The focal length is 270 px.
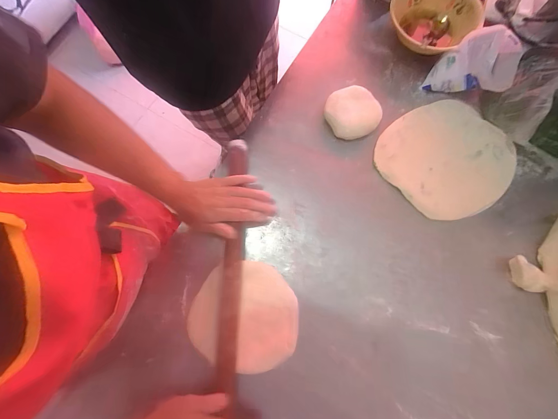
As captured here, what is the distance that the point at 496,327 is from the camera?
43.5 cm

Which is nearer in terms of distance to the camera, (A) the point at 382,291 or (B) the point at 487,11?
(A) the point at 382,291

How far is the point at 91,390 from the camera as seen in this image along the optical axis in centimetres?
41.1

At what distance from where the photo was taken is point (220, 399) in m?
0.379

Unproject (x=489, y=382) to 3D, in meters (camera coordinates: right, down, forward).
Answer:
(0.321, 0.264, 0.414)

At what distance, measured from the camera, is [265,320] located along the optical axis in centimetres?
44.2

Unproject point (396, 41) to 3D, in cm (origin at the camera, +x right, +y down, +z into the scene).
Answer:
(24.4, -34.6, 56.1)

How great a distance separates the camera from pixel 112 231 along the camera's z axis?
376 millimetres

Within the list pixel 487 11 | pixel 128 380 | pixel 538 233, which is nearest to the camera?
pixel 128 380

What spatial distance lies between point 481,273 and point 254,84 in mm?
692

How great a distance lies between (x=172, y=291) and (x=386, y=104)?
52.8 centimetres

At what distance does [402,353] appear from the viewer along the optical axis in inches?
16.88

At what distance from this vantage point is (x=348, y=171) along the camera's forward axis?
502 millimetres

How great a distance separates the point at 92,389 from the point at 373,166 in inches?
22.96

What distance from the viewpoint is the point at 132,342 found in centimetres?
44.1

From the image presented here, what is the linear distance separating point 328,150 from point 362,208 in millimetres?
129

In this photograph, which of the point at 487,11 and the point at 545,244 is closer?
the point at 545,244

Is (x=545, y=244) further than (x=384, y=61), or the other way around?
(x=384, y=61)

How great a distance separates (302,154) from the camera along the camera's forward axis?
20.80 inches

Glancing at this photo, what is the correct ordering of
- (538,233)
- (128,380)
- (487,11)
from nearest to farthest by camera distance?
1. (128,380)
2. (538,233)
3. (487,11)

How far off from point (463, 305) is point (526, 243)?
15.9 cm

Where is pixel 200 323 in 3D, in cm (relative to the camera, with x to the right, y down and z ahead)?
(-12.2, 17.7, 42.1)

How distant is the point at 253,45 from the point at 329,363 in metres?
0.647
